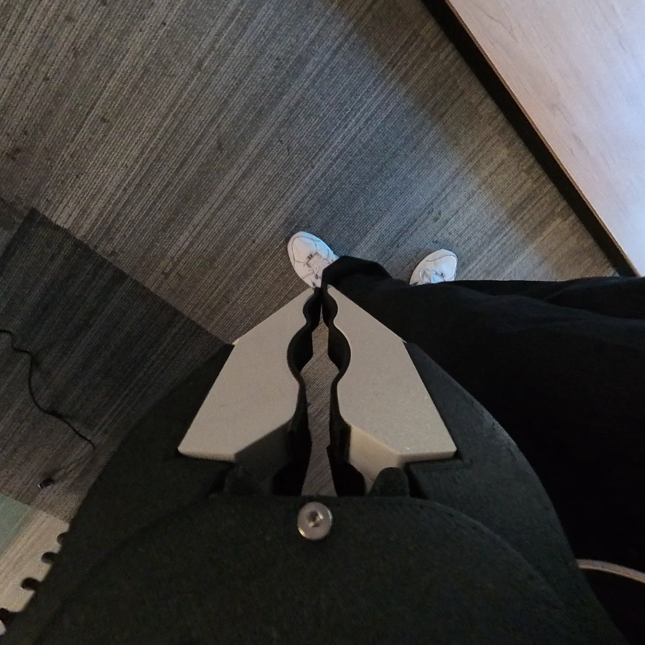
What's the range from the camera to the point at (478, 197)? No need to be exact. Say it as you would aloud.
Thirty-two inches
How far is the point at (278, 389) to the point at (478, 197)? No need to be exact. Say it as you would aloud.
Thirty-six inches
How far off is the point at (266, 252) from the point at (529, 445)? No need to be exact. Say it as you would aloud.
Twenty-nine inches
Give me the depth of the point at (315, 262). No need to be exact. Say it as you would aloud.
Thirty inches
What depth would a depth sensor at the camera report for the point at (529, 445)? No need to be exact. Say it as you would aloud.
Six inches
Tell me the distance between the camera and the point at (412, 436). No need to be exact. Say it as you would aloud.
Three inches
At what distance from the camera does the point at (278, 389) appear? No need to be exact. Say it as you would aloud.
Three inches
